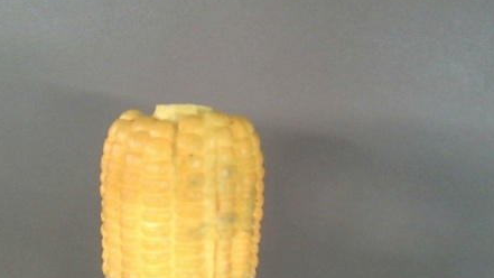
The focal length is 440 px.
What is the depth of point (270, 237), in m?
0.248
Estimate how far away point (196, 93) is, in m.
0.234
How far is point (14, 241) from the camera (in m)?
0.253
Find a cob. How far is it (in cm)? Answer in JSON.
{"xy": [182, 167], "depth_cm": 12.6}
